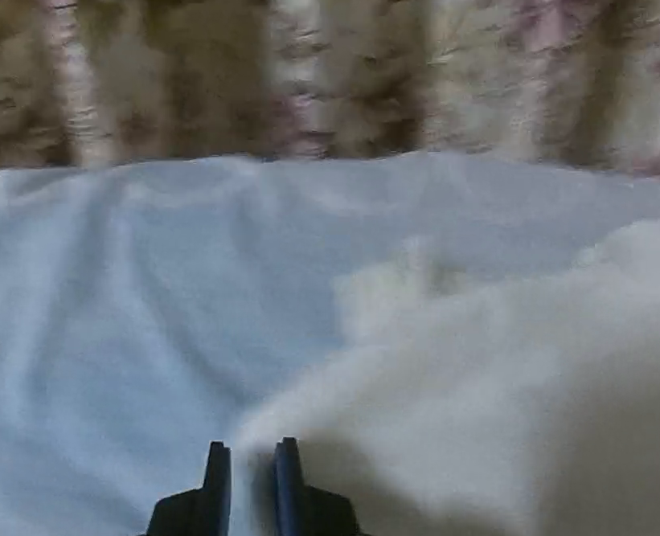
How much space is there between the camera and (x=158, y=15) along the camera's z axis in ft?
1.31

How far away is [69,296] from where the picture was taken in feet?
0.67

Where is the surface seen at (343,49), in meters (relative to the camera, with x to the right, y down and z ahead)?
(0.019, -0.213, 0.450)

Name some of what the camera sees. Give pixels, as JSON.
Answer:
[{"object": "white garment", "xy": [530, 375]}]

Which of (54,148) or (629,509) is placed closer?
(629,509)

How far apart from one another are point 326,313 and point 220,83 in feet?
1.32

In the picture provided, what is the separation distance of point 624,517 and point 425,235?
16.9cm

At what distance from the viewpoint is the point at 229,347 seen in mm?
196

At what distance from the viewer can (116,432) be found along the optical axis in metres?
0.16

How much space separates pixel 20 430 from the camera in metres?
0.16

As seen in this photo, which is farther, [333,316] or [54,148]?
[54,148]

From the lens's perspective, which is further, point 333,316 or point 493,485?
point 333,316

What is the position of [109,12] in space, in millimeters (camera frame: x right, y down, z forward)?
(-172, -220, 344)

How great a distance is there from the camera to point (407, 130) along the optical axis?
58.2 cm

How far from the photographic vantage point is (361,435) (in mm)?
139

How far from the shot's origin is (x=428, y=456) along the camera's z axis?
5.32 inches

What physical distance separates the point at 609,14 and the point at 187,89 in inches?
19.33

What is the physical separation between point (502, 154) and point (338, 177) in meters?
0.28
